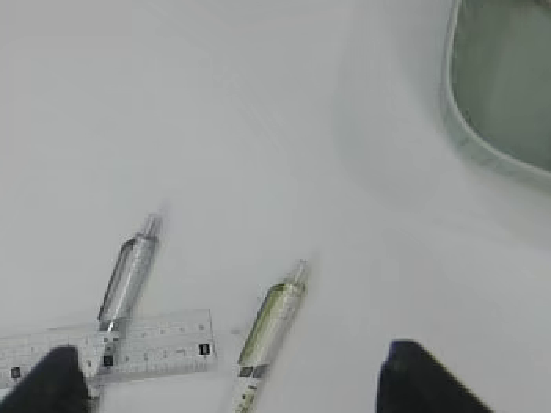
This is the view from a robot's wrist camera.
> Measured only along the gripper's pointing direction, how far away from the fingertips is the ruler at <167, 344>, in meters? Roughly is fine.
Close to 0.22m.
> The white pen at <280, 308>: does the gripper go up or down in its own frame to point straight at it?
Shift down.
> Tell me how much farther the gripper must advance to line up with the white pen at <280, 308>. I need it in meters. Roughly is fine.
Looks like 0.22m.
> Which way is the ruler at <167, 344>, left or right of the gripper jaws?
Left for the ruler at <167, 344>.
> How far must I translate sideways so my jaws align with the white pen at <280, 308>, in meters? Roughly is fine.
Roughly 0.03m right for the white pen at <280, 308>.
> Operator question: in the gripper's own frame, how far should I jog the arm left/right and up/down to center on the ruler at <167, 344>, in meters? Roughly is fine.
Go 0.03m left and 0.15m down.
